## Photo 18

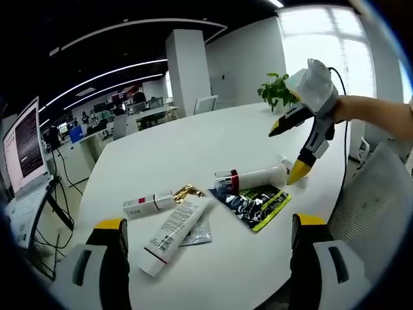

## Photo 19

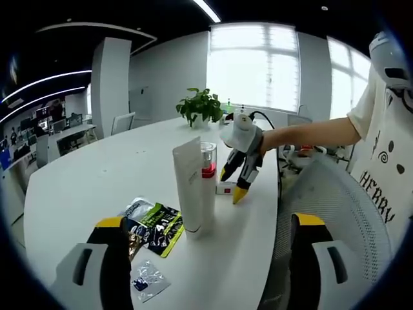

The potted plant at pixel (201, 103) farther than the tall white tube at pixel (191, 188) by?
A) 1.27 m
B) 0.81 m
B
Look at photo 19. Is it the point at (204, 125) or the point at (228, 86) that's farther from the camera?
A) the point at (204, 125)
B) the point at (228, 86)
B
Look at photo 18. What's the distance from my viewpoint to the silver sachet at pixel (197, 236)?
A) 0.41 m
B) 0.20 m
B
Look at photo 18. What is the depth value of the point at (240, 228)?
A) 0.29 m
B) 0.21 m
B
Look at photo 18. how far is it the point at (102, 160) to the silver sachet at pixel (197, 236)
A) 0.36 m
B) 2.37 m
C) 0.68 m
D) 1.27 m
C
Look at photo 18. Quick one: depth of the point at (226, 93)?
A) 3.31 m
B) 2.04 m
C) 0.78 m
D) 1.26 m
A
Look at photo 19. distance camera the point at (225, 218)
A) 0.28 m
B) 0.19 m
A
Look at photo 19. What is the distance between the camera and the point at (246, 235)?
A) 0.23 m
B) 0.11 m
A
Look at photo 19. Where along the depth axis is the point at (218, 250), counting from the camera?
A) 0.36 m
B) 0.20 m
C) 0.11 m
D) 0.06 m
B
